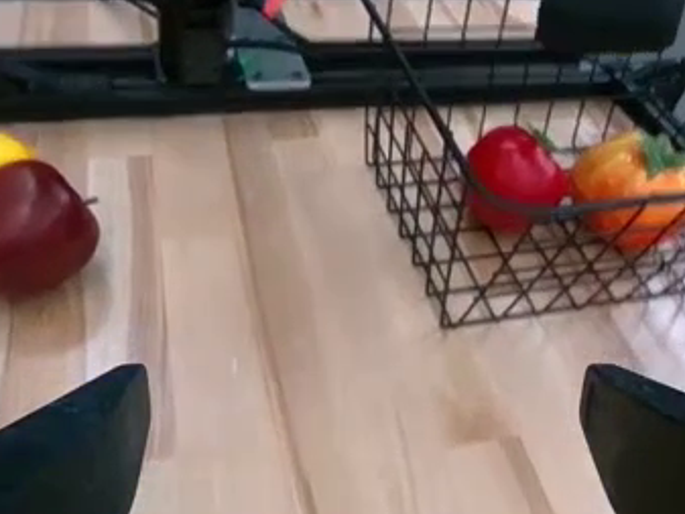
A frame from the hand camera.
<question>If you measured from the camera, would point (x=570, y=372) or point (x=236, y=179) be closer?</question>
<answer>Point (x=570, y=372).</answer>
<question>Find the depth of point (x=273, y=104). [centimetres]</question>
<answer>51.8 centimetres.</answer>
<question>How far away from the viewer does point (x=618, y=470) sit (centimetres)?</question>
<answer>9.7 centimetres.</answer>
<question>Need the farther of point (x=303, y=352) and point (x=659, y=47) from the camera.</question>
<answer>Point (x=303, y=352).</answer>
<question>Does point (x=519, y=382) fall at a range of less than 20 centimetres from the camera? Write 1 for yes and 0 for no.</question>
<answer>0</answer>
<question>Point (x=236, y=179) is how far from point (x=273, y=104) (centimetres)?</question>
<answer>8.6 centimetres.</answer>
